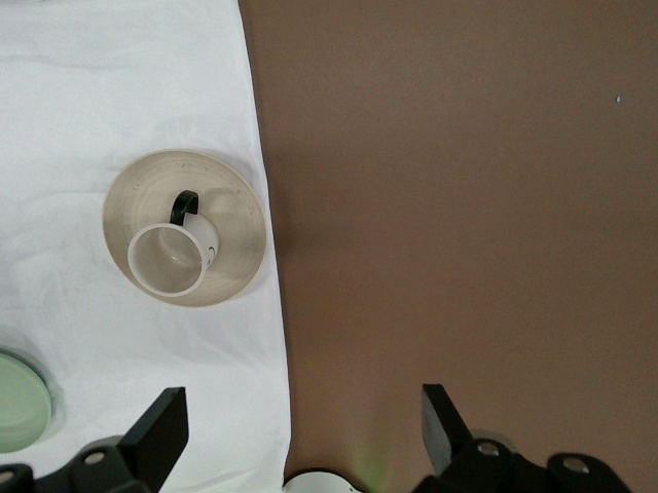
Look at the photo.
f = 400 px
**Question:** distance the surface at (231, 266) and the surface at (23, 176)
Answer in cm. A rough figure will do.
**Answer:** 31 cm

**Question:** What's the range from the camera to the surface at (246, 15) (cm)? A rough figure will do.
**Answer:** 49 cm

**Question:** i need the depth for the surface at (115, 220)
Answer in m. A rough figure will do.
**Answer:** 0.55 m

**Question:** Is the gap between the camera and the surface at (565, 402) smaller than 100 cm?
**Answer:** yes

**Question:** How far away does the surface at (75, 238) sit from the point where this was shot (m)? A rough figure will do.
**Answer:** 0.58 m

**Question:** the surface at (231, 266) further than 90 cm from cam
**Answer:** no

